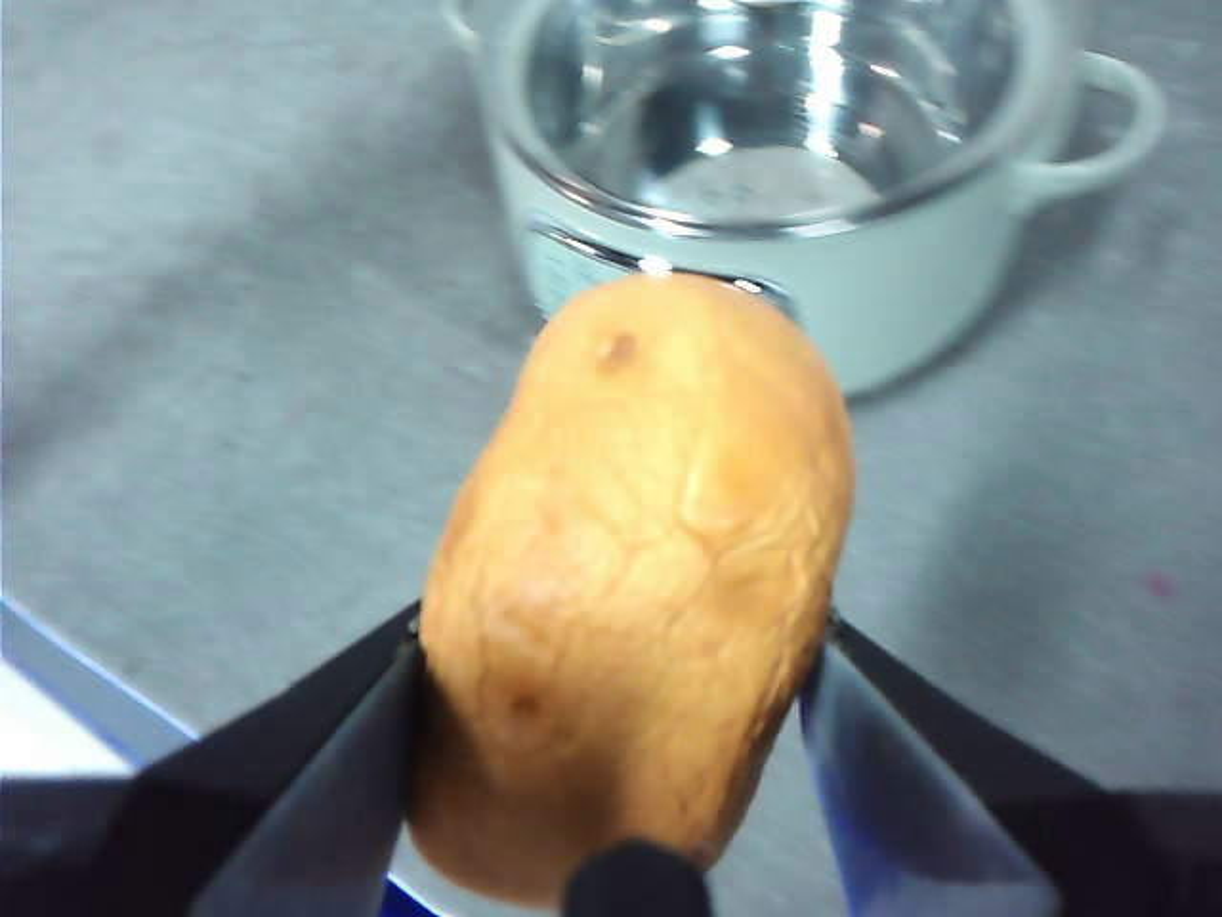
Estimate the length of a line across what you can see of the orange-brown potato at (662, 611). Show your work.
Actual size ≈ 4.8 cm
Edge pixels: (445, 531), (811, 666)
Size in pixels = √((811 − 445)² + (666 − 531)²) = 390 px
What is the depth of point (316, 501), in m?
0.424
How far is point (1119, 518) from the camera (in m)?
0.375
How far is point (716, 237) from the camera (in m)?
0.308
